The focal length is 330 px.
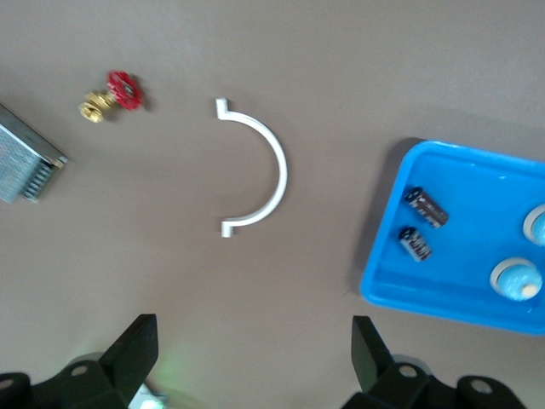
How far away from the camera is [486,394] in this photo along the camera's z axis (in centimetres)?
9.1

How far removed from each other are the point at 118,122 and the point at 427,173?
445mm

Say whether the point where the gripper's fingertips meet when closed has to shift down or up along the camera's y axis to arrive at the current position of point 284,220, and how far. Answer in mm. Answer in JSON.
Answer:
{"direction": "up", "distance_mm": 44}

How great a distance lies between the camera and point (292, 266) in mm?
537

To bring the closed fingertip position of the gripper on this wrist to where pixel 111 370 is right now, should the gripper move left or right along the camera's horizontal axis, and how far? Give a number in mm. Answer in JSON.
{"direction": "left", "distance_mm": 47}

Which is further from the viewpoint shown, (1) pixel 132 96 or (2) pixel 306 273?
(2) pixel 306 273

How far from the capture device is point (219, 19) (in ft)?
1.357

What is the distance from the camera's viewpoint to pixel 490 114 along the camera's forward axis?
0.444 metres

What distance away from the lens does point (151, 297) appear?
570 mm

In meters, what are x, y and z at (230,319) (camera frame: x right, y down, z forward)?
(-0.079, 0.197, 0.581)

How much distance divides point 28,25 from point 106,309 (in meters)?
0.446

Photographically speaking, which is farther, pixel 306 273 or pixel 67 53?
pixel 306 273

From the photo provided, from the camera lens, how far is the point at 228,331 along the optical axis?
23.22 inches

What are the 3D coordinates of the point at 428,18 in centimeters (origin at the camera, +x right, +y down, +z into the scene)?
(19.1, -23.6, 40.6)

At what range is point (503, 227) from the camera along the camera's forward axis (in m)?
0.500

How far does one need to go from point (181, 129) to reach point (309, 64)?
19.6cm

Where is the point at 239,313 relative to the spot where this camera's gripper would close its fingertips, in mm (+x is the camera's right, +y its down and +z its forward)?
(-51, 121, 411)

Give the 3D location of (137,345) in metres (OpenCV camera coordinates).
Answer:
(-0.054, 0.054, 0.129)

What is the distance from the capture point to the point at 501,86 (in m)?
0.431

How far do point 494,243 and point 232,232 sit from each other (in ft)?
1.339

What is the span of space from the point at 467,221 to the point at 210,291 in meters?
0.425

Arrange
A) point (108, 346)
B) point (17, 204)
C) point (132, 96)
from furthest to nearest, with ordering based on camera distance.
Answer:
point (108, 346) → point (17, 204) → point (132, 96)

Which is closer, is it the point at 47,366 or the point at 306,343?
the point at 306,343

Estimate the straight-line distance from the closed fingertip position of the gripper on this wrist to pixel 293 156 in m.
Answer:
0.339

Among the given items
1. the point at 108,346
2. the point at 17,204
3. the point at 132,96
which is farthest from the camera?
the point at 108,346

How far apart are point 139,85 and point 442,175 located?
44.2 centimetres

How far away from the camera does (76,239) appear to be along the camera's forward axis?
53.4 cm
